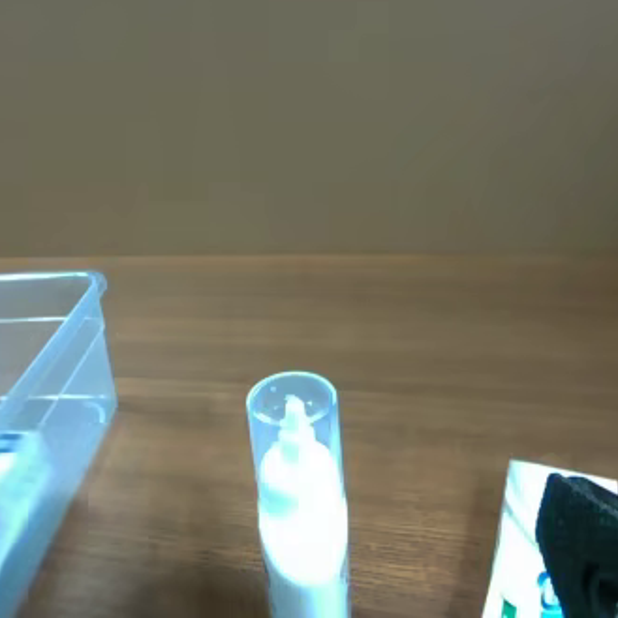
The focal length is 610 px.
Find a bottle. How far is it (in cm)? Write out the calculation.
Position in the image: (292, 399)
Opposite edges: (258, 500), (342, 492)
Size in pixels = sqrt((342 - 258)**2 + (500 - 492)**2) = 84 px
Real size ~ 2.8 cm
Depth = focal length * real size / size in pixels = 610 * 2.8 / 84 = 20.3 cm
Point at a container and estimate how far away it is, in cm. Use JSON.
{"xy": [15, 402], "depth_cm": 27.9}
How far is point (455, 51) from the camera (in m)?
0.506
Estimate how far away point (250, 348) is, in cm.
47.8
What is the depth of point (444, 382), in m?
0.414
